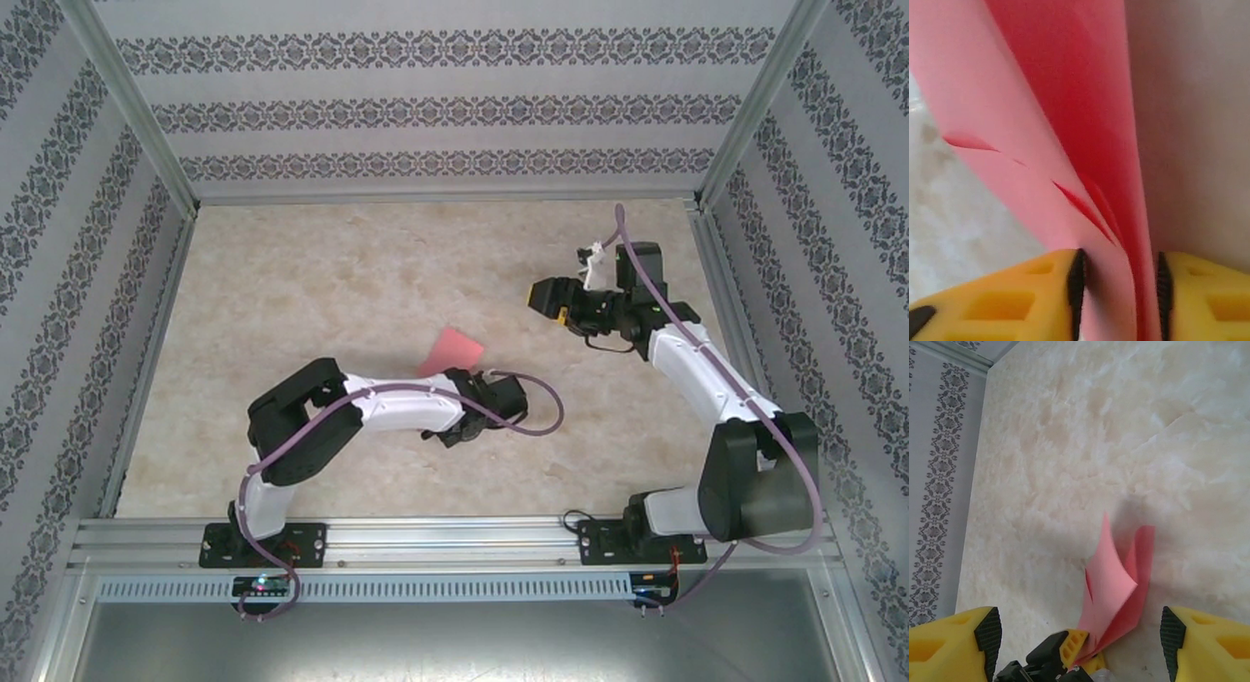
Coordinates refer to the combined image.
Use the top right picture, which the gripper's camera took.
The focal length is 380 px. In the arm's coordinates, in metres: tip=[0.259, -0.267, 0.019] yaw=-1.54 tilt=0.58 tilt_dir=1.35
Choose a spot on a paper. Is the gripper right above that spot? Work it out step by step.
Paper: pixel (1037, 59)
Going straight down, the gripper lands at: (1121, 269)
Error right in the image ~ -0.025 m
Error up in the image ~ 0.050 m
Image right, in the arm's axes = (cos(yaw), sin(yaw)) = (cos(-1.54), sin(-1.54)) = (0.031, -1.000)
Image up, in the arm's axes = (-sin(yaw), cos(yaw)) = (1.000, 0.031)
Move = error right * image right + error up * image up = -0.025 * (0.031, -1.000) + 0.050 * (1.000, 0.031) = (0.049, 0.027) m
Target = tip + move = (0.259, -0.267) + (0.049, 0.027) = (0.308, -0.240) m
Distance to move = sqrt(0.049**2 + 0.027**2) = 0.056 m
Lined up (within 0.02 m)? 0.056 >= 0.02, so no
